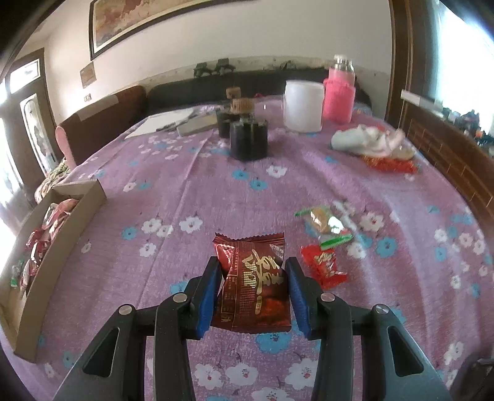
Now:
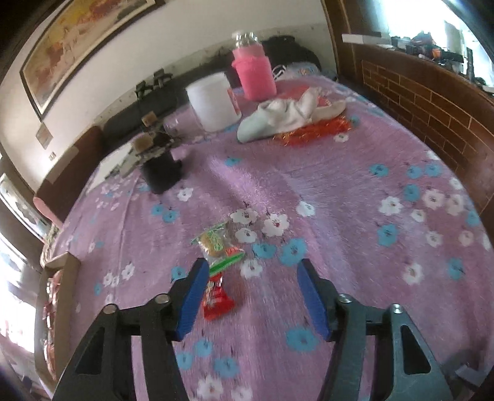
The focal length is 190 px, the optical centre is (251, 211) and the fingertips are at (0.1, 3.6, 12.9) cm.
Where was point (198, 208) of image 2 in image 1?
[294, 187]
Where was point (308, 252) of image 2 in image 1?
[398, 249]
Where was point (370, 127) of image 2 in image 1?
[429, 177]
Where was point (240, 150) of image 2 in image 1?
[333, 154]
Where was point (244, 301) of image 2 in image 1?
[353, 278]
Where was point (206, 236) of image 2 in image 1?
[322, 211]
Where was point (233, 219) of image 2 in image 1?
[336, 206]
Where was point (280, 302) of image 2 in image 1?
[379, 284]
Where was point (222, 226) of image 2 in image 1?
[329, 208]
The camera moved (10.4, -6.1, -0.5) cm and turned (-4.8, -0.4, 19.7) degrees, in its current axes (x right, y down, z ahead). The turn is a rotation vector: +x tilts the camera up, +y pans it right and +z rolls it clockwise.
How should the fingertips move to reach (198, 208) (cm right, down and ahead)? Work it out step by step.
Match in image 1: (294, 187)
Lens distortion: small
With the camera's turn undone = (294, 187) rotated by (4.8, 0.4, -19.7) degrees = (283, 157)
Shift in x = 283 - 198 = 85 px
Pixels from centre = 283 - 251 = 32 px
Depth = (focal length × move right - pixels from centre × move ahead) / shift = (190 × 10.4 - 32 × (-0.5)) / 85 = (1976 - (-16)) / 85 = 1992 / 85 = 23.4 cm
Right of the camera ≈ -6.7 cm
Down from the camera ≈ -0.5 cm
From the fingertips = (right, down, depth) - fingertips = (-6.7, -0.5, 23.4) - (0.1, 3.6, 12.9) = (-6.8, -4.1, 10.5) cm
Is that point where the fingertips would close? no
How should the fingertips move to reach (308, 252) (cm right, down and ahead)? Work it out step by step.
Match in image 1: (398, 249)
Lens distortion: too large to triangulate
Depth ≈ 15.1 cm
Right of the camera ≈ 4.8 cm
Down from the camera ≈ 3.4 cm
From the fingertips = (right, down, depth) - fingertips = (4.8, 3.4, 15.1) - (0.1, 3.6, 12.9) = (4.7, -0.2, 2.2) cm
Is that point where the fingertips would close? no
